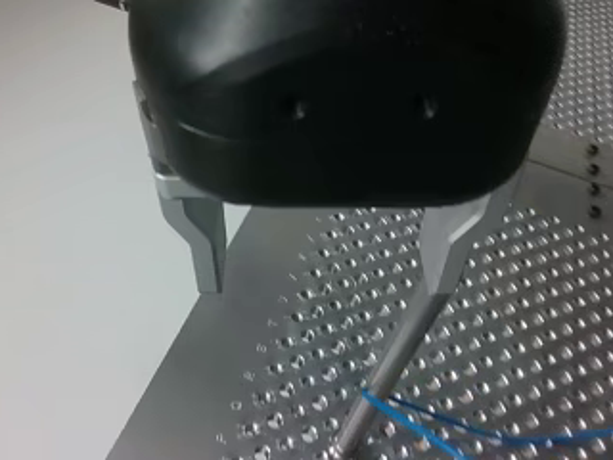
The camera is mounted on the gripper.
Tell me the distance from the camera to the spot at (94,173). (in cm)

approximately 44.1 cm

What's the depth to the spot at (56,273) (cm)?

approximately 36.3 cm

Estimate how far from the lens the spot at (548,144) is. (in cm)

approximately 54.8 cm

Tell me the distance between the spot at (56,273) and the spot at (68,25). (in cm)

approximately 33.4 cm

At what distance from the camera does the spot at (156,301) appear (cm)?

approximately 36.0 cm

